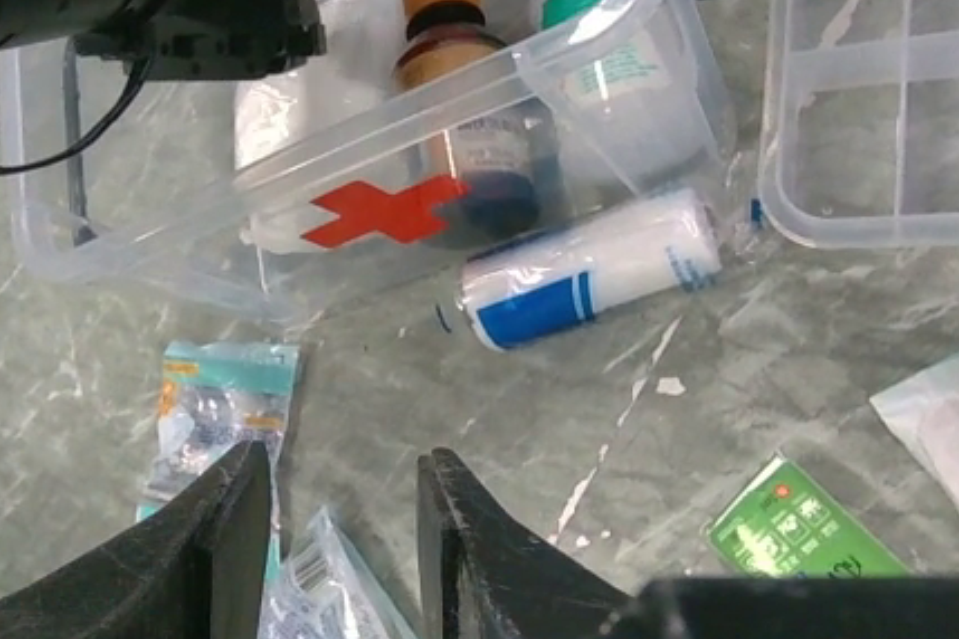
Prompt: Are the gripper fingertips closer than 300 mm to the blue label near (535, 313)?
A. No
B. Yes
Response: B

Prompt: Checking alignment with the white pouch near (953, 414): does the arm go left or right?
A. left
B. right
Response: B

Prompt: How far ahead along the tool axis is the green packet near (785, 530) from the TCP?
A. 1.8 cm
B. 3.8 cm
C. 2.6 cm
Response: B

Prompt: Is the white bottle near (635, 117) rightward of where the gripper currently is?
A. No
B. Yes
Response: B

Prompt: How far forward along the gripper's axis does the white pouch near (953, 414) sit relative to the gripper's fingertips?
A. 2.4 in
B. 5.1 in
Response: A

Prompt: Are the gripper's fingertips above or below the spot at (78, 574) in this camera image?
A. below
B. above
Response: B

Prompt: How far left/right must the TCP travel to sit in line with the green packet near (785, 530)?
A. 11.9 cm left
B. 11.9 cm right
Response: B

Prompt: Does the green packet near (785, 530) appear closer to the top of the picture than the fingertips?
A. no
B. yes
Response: A

